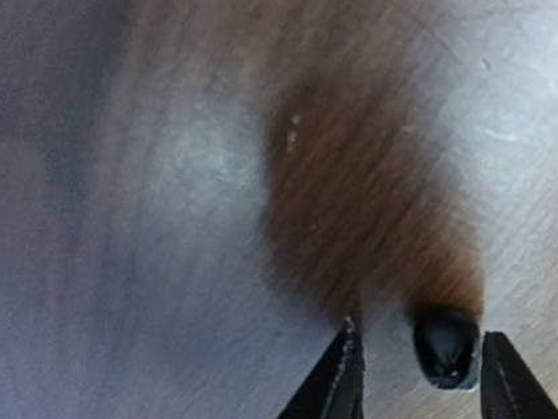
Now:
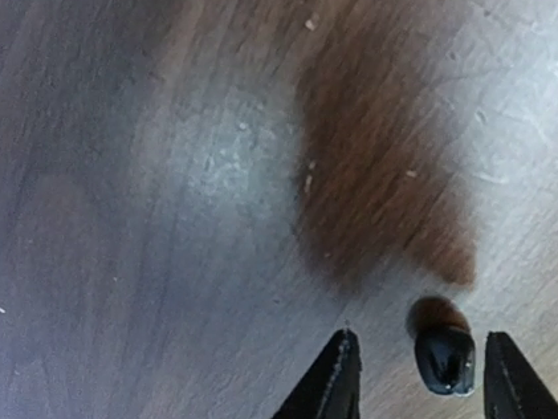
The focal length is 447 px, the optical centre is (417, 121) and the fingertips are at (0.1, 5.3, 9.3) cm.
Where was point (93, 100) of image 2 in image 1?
[57, 52]
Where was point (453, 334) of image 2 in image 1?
[456, 320]
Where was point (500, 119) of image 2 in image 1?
[506, 67]
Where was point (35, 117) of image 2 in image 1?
out of view
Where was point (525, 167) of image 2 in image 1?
[534, 123]
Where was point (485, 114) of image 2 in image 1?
[490, 61]
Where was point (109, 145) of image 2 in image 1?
[72, 101]
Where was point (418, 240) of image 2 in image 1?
[415, 209]
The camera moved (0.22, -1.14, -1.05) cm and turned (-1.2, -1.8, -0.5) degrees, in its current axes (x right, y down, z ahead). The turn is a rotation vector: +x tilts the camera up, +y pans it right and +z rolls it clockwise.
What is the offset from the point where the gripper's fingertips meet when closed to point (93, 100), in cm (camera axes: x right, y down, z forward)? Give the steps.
Match in image 1: (57, 52)
Lens distortion: too large to triangulate
Depth by eye ≈ 8.2 cm
Right of the camera ≈ -7.2 cm
Down from the camera ≈ -0.5 cm
From the fingertips = (right, down, depth) - fingertips = (-7.2, -0.5, 8.2) - (0.1, 5.3, 9.3) = (-7.3, -5.8, -1.1) cm
Would the fingertips close on that exact spot? no
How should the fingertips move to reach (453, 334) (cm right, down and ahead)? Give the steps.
Match in image 1: (456, 320)
Lens distortion: too large to triangulate
Depth by eye ≈ 10.4 cm
Right of the camera ≈ 0.9 cm
Down from the camera ≈ 5.4 cm
From the fingertips = (right, down, depth) - fingertips = (0.9, 5.4, 10.4) - (0.1, 5.3, 9.3) = (0.8, 0.1, 1.1) cm
Would the fingertips close on that exact spot? maybe
